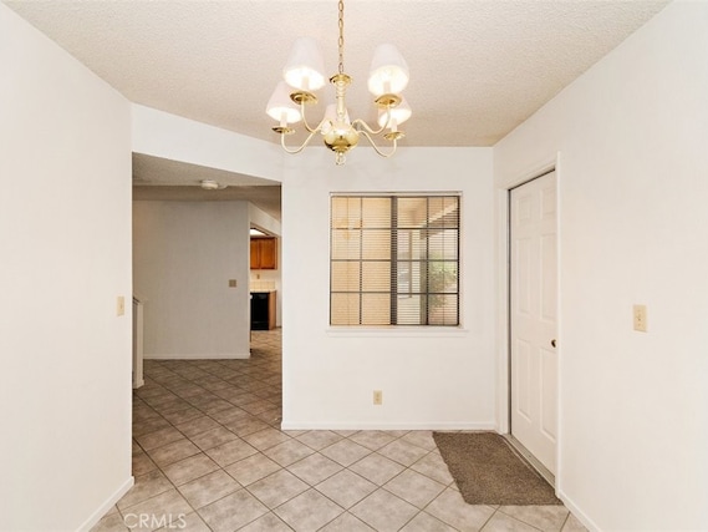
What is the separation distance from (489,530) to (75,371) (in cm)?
234

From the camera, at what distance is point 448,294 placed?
3.30m

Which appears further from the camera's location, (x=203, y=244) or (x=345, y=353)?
(x=203, y=244)

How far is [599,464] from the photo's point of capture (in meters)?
1.86

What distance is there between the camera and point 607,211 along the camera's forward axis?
180cm

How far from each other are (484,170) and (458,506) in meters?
2.55

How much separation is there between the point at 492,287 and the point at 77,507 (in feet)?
10.3

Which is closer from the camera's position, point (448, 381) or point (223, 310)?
point (448, 381)

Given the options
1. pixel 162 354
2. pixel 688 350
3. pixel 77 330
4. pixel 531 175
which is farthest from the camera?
pixel 162 354

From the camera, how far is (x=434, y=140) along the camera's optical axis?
9.72 feet

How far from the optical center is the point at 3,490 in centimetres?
143

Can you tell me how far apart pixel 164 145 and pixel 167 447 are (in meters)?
2.27

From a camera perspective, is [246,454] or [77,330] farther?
[246,454]

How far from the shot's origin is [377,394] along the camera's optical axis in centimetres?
311

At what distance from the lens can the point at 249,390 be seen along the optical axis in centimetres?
404

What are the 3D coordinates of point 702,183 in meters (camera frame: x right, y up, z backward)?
(1.28, 0.30, -1.33)

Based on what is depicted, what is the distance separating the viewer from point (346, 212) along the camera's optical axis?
3286 mm

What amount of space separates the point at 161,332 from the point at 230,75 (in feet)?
15.1

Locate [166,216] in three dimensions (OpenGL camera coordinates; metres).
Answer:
(-2.91, 0.77, -5.41)

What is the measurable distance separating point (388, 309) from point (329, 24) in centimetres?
235

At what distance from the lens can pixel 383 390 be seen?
123 inches

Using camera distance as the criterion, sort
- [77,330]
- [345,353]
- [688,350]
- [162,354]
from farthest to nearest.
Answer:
1. [162,354]
2. [345,353]
3. [77,330]
4. [688,350]

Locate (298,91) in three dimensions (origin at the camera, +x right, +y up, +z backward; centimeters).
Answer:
(-19, 59, -120)
